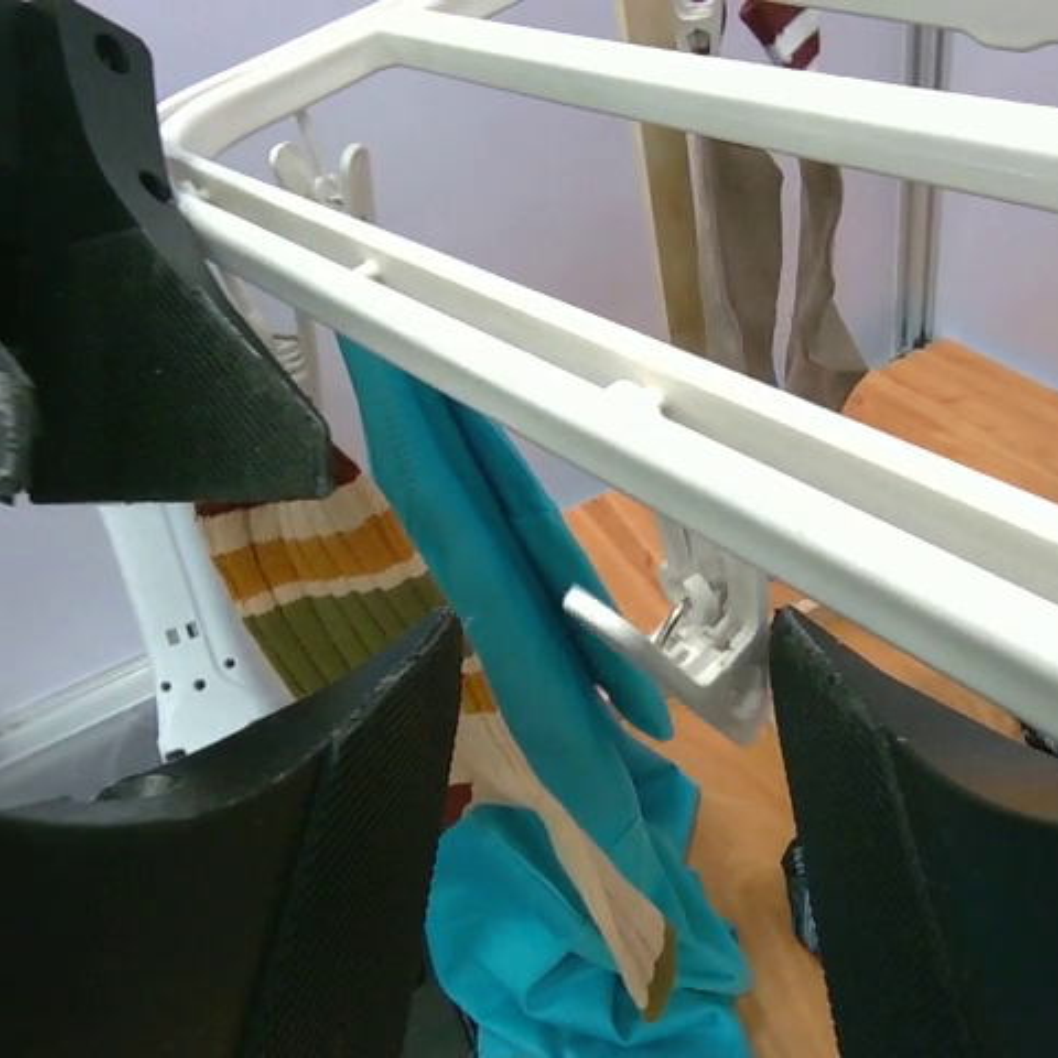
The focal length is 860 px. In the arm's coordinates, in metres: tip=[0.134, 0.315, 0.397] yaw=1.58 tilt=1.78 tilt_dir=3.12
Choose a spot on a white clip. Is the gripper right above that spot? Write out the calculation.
White clip: at (708, 655)
Going straight down, the gripper lands at: (616, 641)
Offset right in the picture ~ 0.015 m
Offset up in the picture ~ -0.003 m
Picture right, in the arm's axes = (cos(yaw), sin(yaw)) = (cos(1.58), sin(1.58)) = (-0.009, 1.000)
Picture up, in the arm's axes = (-sin(yaw), cos(yaw)) = (-1.000, -0.009)
Move = offset right * picture right + offset up * picture up = 0.015 * (-0.009, 1.000) + (-0.003) * (-1.000, -0.009) = (0.003, 0.015) m
New position = tip + move = (0.134, 0.315) + (0.003, 0.015) = (0.137, 0.330) m
Distance to move = sqrt(0.003**2 + 0.015**2) = 0.015 m
Lined up (within 0.02 m)? 0.015 < 0.02, so yes
